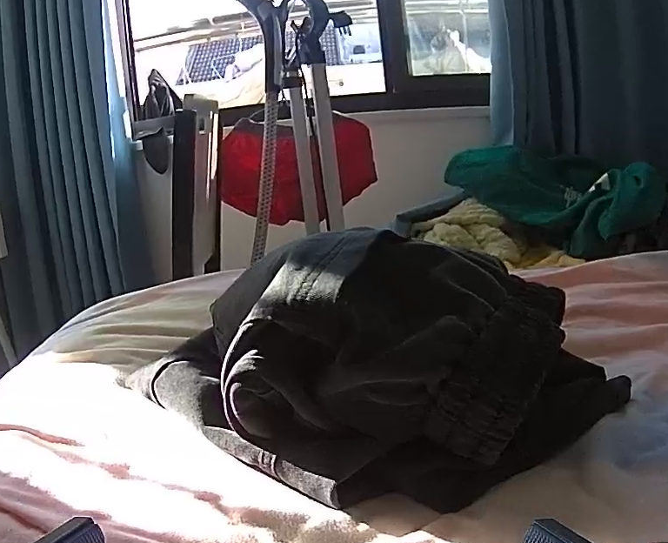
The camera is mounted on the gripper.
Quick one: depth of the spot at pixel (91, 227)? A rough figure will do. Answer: 1.8m.
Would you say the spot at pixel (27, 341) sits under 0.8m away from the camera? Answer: Nope.
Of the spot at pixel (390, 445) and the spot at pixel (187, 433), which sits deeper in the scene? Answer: The spot at pixel (187, 433).
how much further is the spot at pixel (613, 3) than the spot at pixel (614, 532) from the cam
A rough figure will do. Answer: 1.4m.
